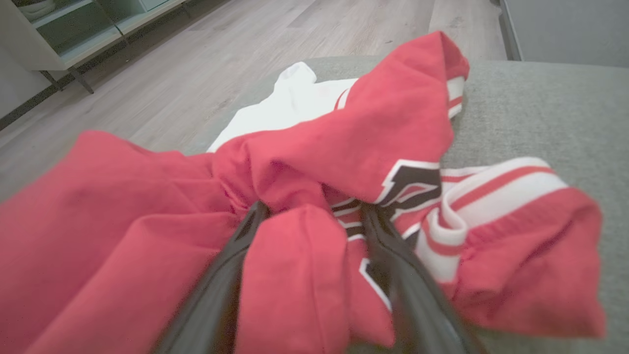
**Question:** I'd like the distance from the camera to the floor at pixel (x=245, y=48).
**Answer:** roughly 116.6 cm

